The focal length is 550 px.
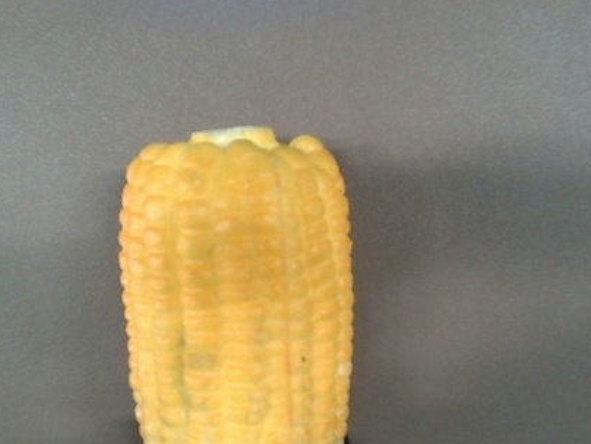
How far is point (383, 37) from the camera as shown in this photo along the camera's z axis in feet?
0.467

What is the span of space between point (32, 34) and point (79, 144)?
30 millimetres

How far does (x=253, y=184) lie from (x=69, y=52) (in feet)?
0.223

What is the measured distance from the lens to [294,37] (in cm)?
14.2

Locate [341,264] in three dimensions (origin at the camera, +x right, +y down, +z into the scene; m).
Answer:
(0.010, 0.009, 0.121)

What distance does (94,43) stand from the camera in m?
0.142

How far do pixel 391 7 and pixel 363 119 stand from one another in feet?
0.093

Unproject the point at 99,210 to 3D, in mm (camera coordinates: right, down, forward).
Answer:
(-52, -3, 146)

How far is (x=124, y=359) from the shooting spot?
150 millimetres

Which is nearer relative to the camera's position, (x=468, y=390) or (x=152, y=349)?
(x=152, y=349)

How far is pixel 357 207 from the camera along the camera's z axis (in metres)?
0.147

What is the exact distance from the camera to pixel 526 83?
0.144 m

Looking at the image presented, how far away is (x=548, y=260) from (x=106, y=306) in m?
0.120

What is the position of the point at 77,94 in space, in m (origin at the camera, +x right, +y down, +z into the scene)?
(-0.056, -0.033, 0.143)

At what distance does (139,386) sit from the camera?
0.395 feet

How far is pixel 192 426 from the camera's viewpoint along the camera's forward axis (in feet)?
0.378

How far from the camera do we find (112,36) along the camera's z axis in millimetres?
142

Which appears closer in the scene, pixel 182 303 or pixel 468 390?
pixel 182 303

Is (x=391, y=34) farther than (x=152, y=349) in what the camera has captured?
Yes

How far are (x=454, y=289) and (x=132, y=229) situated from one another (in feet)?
0.282
